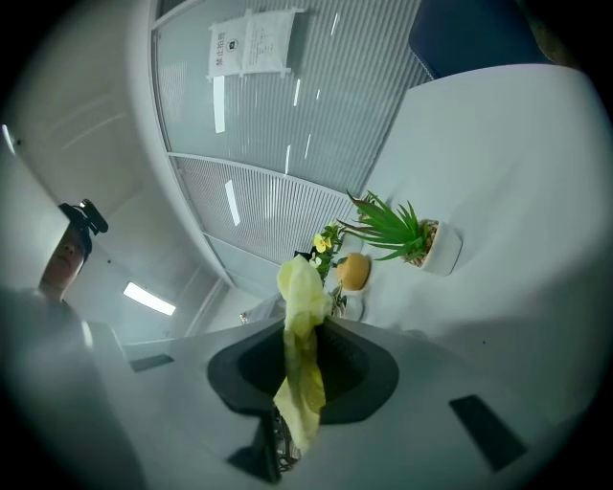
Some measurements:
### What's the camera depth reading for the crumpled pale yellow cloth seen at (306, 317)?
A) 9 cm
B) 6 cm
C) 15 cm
A

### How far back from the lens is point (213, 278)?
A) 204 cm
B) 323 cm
B

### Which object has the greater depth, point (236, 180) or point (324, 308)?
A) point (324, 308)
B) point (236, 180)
B

